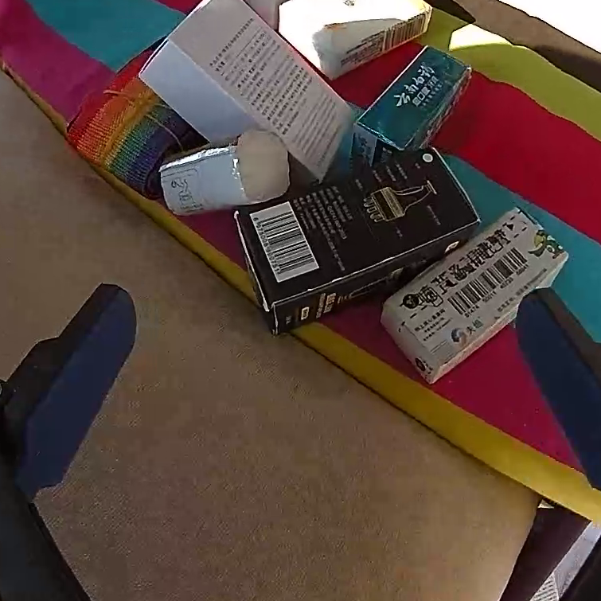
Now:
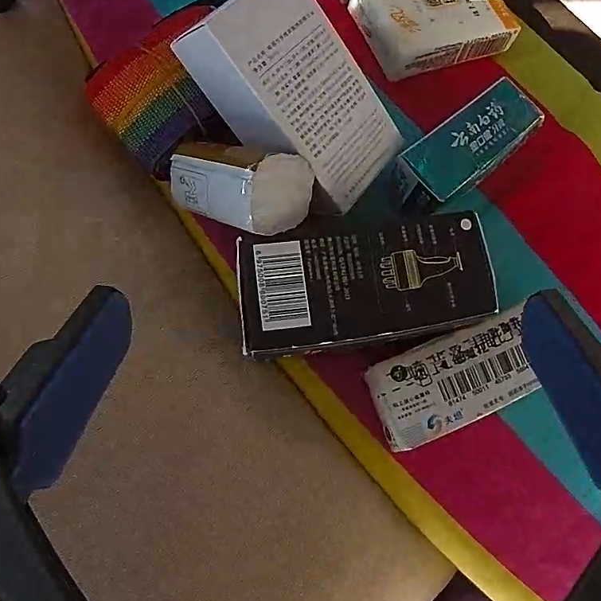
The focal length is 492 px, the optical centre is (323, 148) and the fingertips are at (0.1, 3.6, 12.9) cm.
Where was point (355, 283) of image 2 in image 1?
[347, 223]
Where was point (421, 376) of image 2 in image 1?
[431, 298]
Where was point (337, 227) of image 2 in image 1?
[318, 186]
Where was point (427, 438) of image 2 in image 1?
[456, 352]
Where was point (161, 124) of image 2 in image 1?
[143, 146]
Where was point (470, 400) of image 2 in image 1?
[484, 308]
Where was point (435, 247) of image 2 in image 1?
[407, 181]
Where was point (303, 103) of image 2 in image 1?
[262, 91]
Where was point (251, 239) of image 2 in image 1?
[246, 209]
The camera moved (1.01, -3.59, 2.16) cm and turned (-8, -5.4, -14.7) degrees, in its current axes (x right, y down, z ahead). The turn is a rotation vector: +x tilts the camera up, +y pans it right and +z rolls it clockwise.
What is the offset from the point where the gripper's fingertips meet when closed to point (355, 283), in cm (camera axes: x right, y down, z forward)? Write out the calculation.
Match in image 1: (347, 223)
Lens distortion: small
Corrected for the turn = (347, 223) rotated by (8, 5.4, 14.7) degrees = (382, 164)
Disparity in y = 164 - 283 = -119 px
Pixels from centre = 164 - 148 = 16 px
Depth = (focal length * move down - pixels from centre * move ahead) / disparity = (492 * (-3.59) - 16 * 2.16) / (-119) = (-1766.28 - 34.56) / (-119) = -1800.84 / (-119) = 15.1 cm
Right of the camera ≈ 1.0 cm
Down from the camera ≈ 4.3 cm
Offset = (right, down, depth) - fingertips = (1.0, 4.3, 15.1) - (0.1, 3.6, 12.9) = (0.9, 0.7, 2.2) cm
Is that point where the fingertips would close? no
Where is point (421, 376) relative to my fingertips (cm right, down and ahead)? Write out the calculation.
Match in image 1: (431, 298)
Lens distortion: too large to triangulate
Estimated depth ≈ 15.1 cm
Right of the camera ≈ 3.3 cm
Down from the camera ≈ 7.7 cm
Offset = (right, down, depth) - fingertips = (3.3, 7.7, 15.1) - (0.1, 3.6, 12.9) = (3.2, 4.1, 2.2) cm
Is that point where the fingertips would close? no
